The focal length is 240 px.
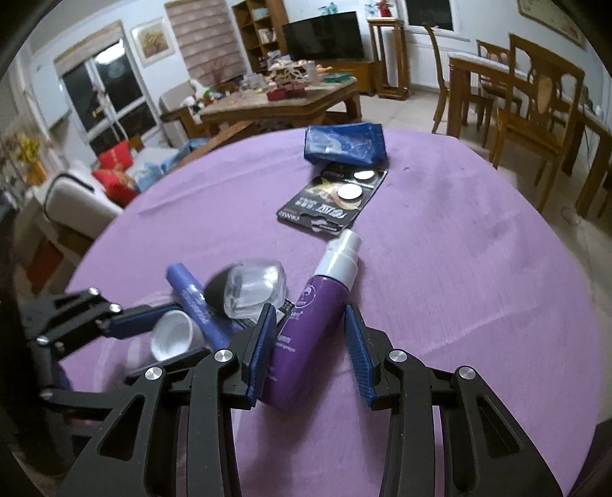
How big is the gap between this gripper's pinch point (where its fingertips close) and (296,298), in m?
0.016

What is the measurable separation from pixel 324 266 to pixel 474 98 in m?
2.219

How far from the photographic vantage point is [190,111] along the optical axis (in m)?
2.254

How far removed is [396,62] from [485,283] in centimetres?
346.9

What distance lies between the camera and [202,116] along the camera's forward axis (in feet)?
6.507

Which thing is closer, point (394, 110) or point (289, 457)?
point (289, 457)

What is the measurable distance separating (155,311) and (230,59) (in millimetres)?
4593

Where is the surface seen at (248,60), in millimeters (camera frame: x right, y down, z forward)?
(-1079, -3574, 3156)

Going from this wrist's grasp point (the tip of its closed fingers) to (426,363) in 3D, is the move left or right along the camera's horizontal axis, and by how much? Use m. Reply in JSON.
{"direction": "right", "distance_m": 0.057}

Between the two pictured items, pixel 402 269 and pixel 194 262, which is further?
pixel 194 262

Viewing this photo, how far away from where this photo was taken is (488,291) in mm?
107

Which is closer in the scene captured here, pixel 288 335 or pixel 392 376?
pixel 392 376

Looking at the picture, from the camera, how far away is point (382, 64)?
7.460 ft

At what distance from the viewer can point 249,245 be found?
174 millimetres

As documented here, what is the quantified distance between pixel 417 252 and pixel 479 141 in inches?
88.42

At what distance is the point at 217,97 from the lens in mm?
2532

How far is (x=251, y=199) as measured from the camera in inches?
8.27

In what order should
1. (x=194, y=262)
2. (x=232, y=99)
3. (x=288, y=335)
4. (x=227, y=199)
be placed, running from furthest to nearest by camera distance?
(x=232, y=99) > (x=227, y=199) > (x=194, y=262) > (x=288, y=335)

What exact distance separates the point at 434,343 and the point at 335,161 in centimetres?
18.0

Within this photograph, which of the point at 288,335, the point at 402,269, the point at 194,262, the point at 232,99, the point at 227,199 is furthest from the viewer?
the point at 232,99

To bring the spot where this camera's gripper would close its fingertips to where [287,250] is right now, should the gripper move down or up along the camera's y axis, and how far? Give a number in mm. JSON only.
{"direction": "up", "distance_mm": 40}

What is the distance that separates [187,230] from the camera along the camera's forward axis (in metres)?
0.206

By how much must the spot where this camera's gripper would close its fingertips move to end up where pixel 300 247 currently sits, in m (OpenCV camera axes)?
(-0.006, -0.042, 0.034)

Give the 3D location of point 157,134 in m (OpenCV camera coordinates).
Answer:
(-2.237, -1.809, 2.687)

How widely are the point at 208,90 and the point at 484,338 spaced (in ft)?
12.127

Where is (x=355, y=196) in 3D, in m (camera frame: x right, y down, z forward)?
(0.037, -0.045, 0.176)

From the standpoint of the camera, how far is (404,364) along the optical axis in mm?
72
